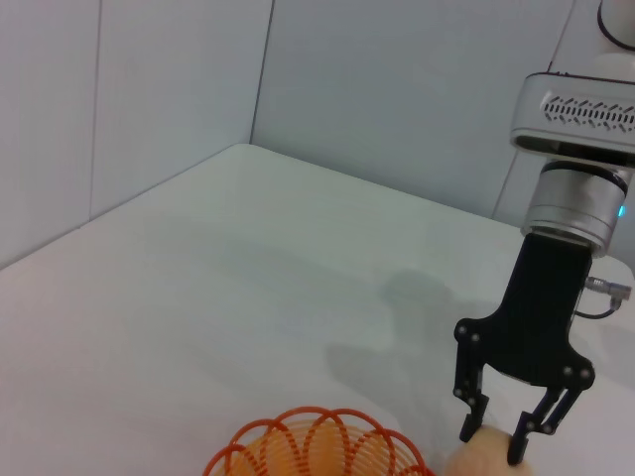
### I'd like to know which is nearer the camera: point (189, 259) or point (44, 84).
That's point (44, 84).

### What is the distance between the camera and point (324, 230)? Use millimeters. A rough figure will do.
Looks like 732mm.

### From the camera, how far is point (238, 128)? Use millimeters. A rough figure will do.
893mm or so.

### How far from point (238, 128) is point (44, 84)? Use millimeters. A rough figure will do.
It comes to 427mm.

